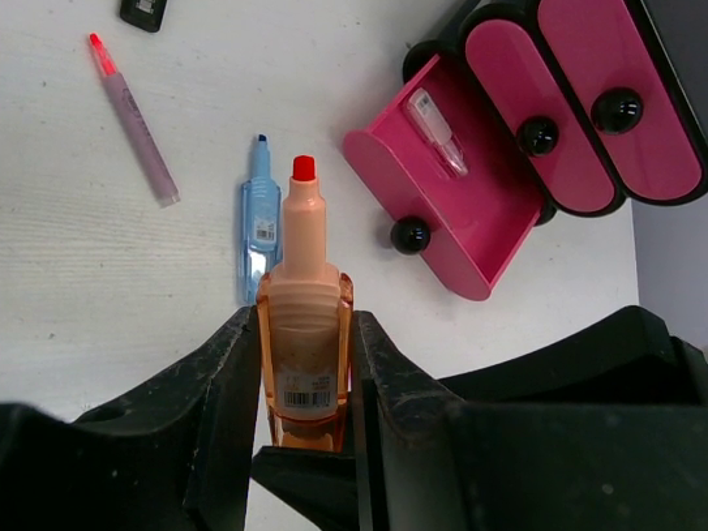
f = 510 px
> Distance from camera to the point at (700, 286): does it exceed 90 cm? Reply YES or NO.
NO
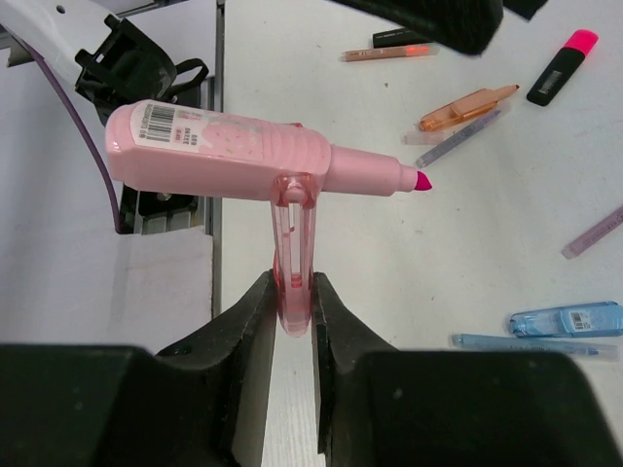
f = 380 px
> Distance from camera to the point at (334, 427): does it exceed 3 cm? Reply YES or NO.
YES
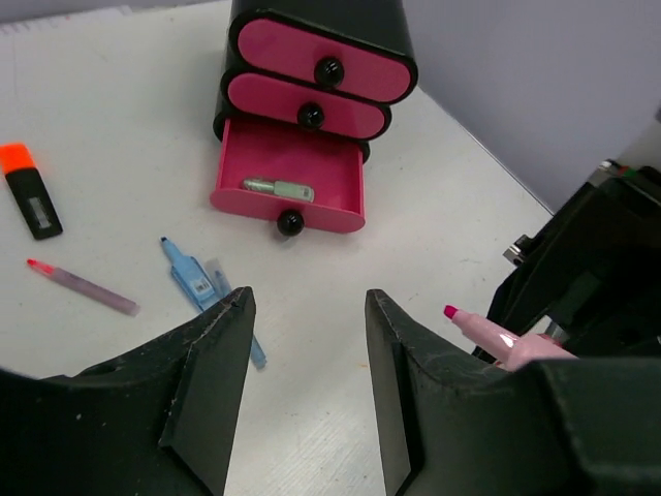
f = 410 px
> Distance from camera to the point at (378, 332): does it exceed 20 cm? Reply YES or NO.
NO
